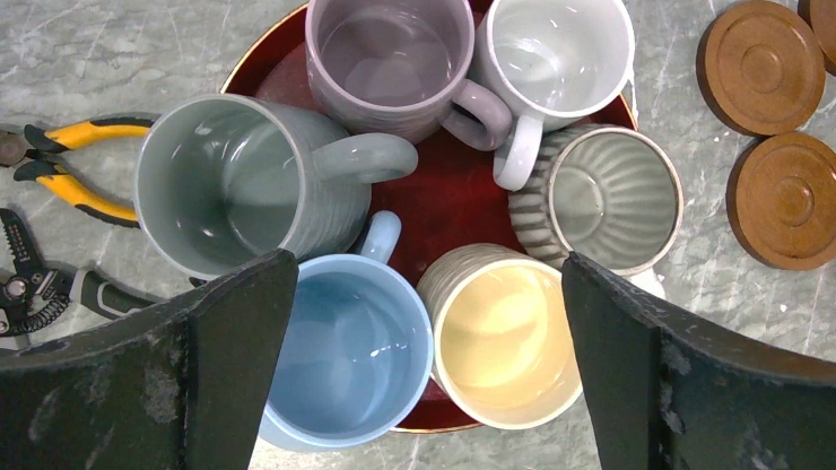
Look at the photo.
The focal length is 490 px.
Input: So is the reddish-brown round rimmed coaster seen at <791, 207> left of the fingers, or right of them?
Output: right
Input: Robot, how far are your fingertips from the red tray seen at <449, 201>?
Output: 0.197 m
Input: fingertips to the reddish-brown round rimmed coaster seen at <791, 207>, forward component along the gripper's pointing direction only?
Output: 0.163 m
